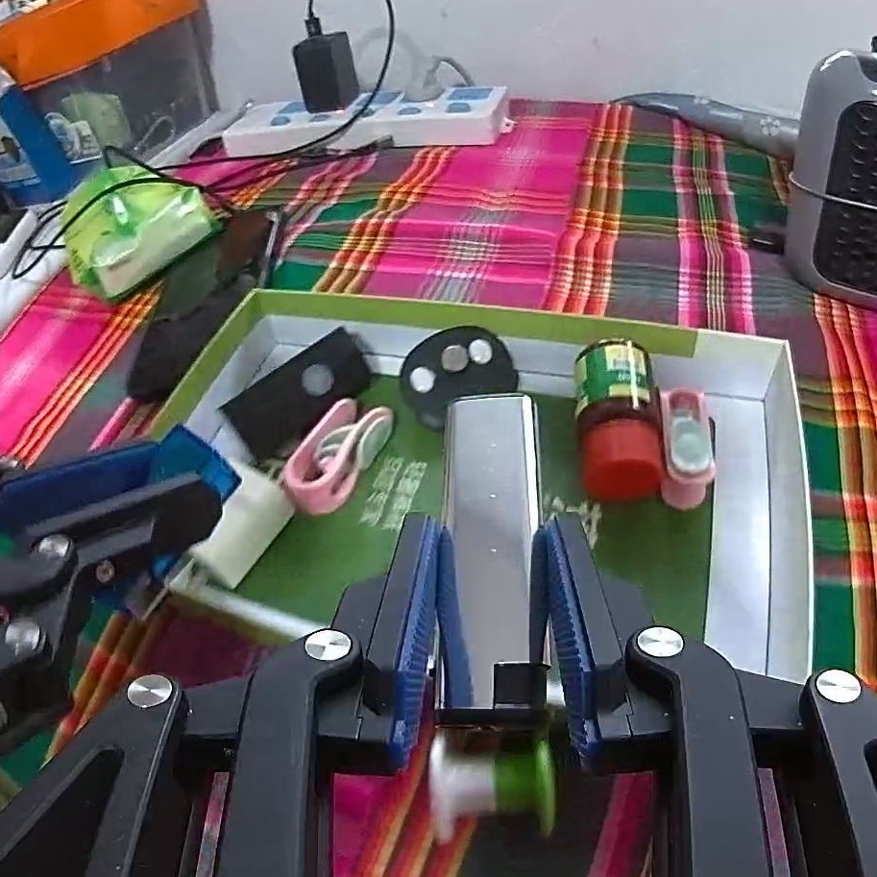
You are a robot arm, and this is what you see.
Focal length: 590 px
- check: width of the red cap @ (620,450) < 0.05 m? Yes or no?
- Yes
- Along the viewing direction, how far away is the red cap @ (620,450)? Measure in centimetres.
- About 18.9 cm.
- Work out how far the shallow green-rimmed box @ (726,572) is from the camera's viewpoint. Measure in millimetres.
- The shallow green-rimmed box @ (726,572) sits about 182 mm away.
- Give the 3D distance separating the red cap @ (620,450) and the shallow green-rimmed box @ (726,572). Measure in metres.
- Somewhere around 0.057 m.
